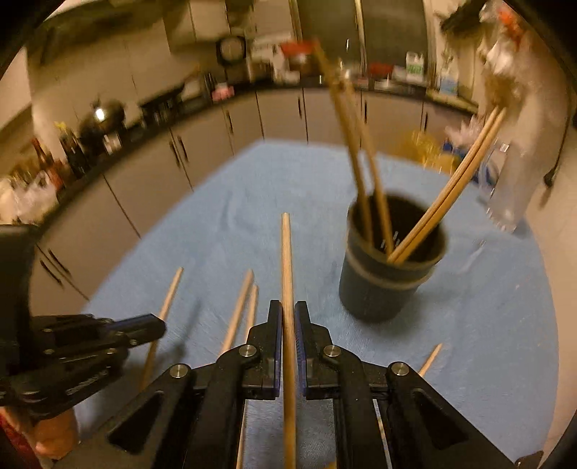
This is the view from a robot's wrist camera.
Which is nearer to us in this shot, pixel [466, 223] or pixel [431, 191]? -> pixel [466, 223]
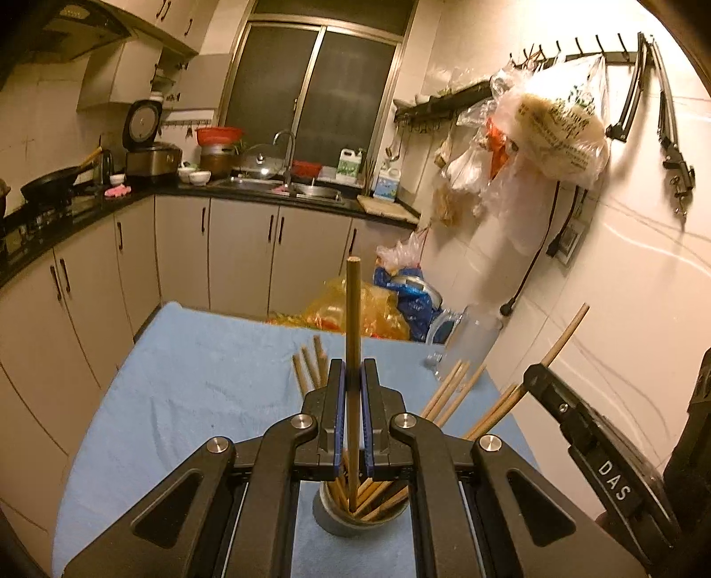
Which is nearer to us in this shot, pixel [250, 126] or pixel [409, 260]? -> pixel [409, 260]
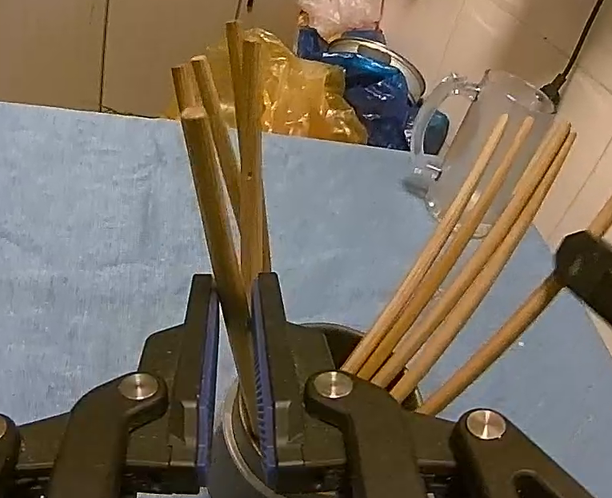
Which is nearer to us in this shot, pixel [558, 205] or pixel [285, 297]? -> pixel [285, 297]
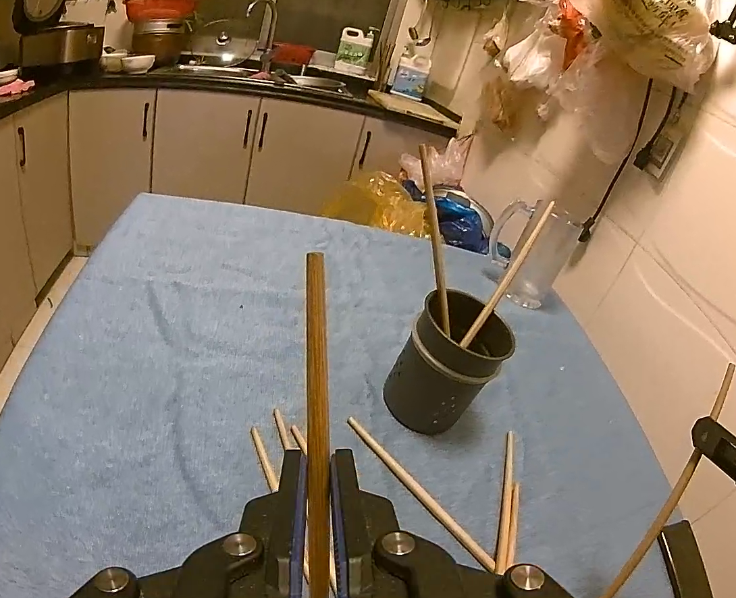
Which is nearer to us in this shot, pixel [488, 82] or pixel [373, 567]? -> pixel [373, 567]
